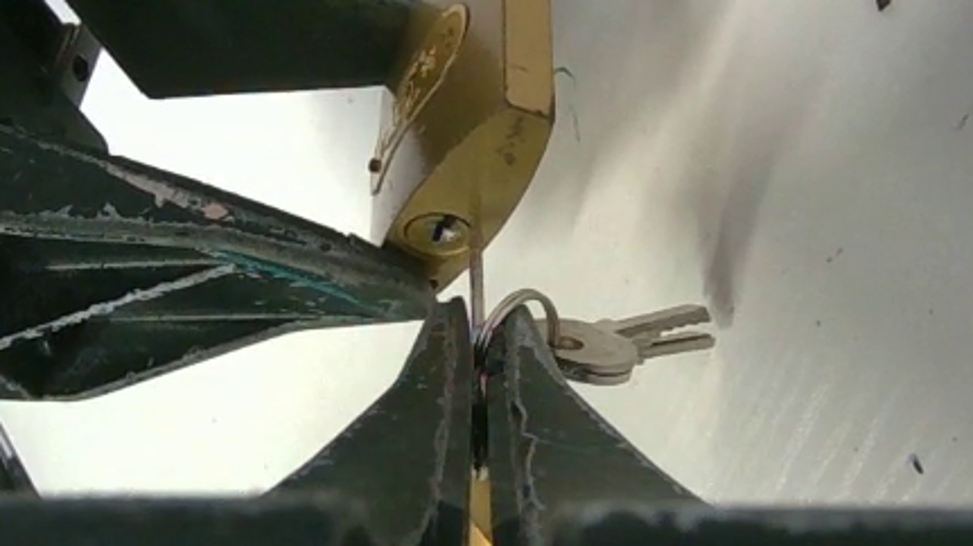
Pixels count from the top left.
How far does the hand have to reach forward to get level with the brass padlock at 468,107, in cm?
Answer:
2.8 centimetres
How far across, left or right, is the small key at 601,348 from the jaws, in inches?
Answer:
0.7 inches right
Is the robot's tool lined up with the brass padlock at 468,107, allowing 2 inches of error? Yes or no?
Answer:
Yes
